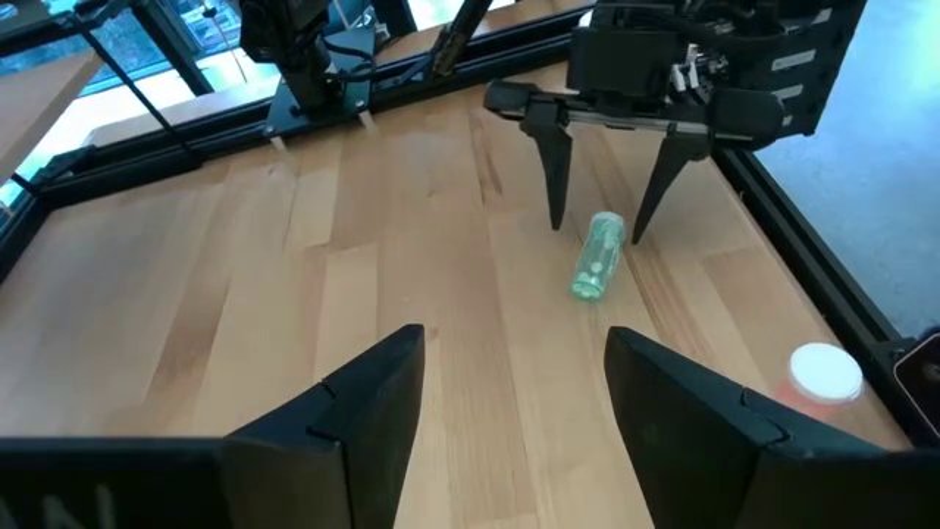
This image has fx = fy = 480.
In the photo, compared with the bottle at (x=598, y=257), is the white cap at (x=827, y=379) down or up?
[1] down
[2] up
[1] down
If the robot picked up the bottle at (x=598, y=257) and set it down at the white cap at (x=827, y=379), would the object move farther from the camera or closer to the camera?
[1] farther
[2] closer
[2] closer
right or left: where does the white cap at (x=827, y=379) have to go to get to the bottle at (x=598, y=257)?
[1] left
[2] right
[1] left
